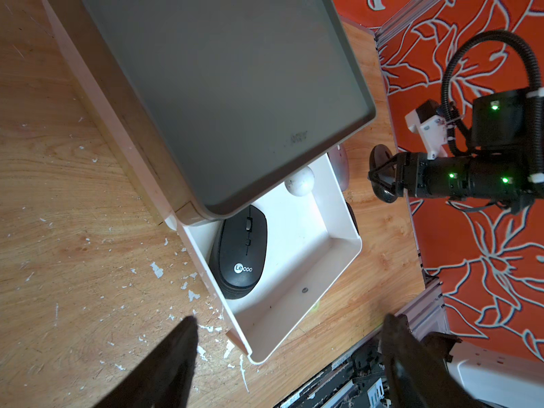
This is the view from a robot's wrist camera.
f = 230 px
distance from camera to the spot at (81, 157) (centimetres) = 27.9
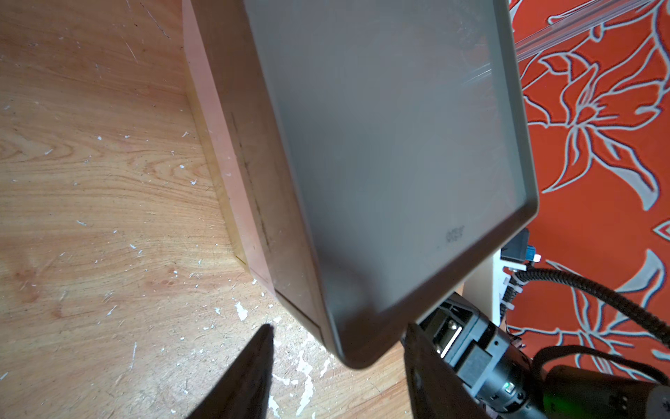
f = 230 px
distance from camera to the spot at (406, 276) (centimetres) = 10.6
